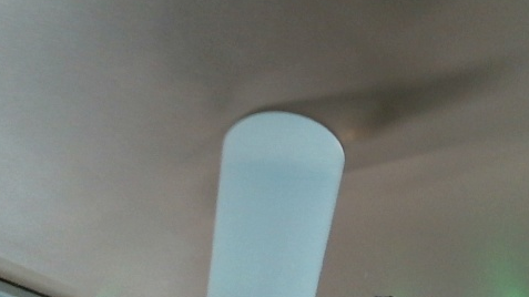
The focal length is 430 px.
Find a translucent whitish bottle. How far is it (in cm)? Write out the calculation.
Location: (282, 159)
Endpoints: (211, 258), (319, 274)
Size in pixels = √((319 - 211)² + (274 - 258)²) = 109 px
Actual size ≈ 5.1 cm
Distance = focal length · actual size / size in pixels = 430 · 5.1 / 109 = 20.1 cm
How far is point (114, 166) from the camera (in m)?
0.296
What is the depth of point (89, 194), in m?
0.334
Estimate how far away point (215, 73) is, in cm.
21.4
